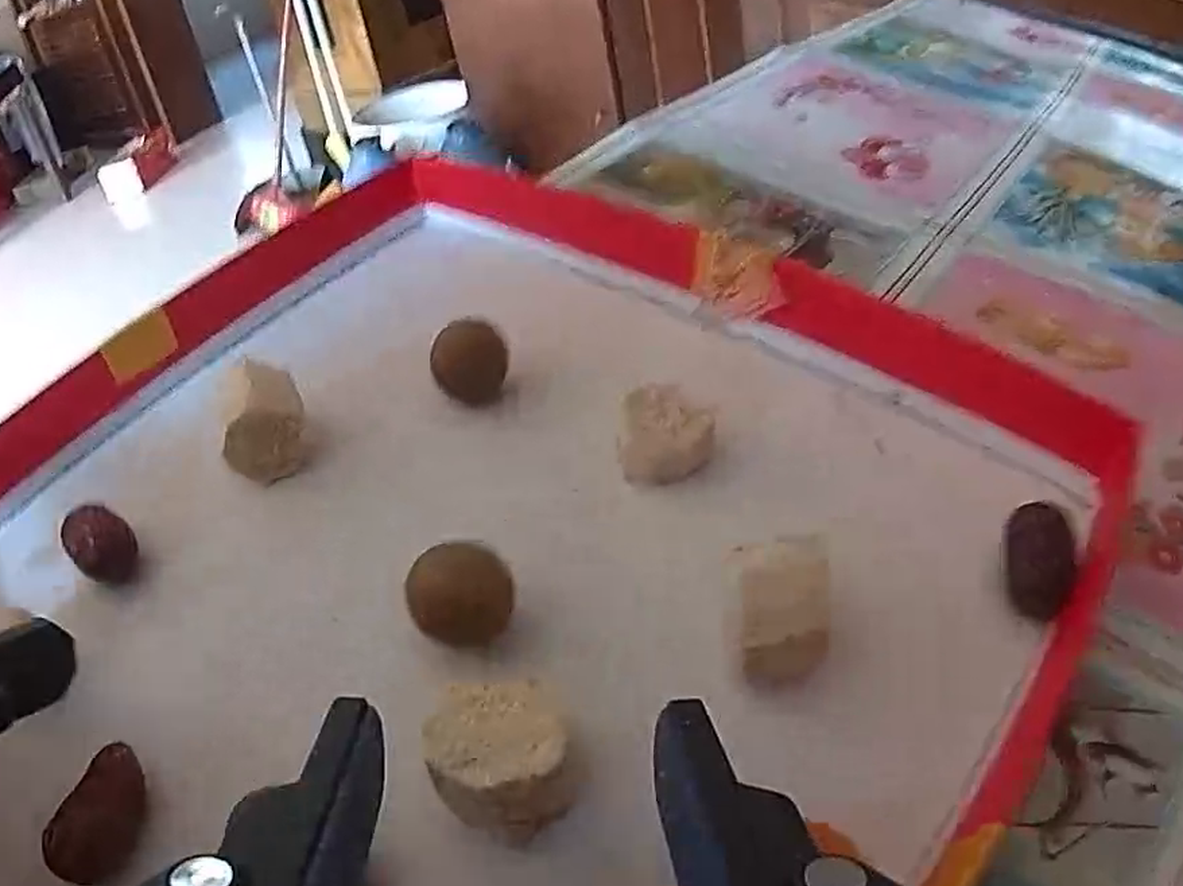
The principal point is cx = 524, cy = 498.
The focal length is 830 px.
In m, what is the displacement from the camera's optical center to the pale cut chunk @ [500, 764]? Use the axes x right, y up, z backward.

(-0.003, -0.044, -0.136)

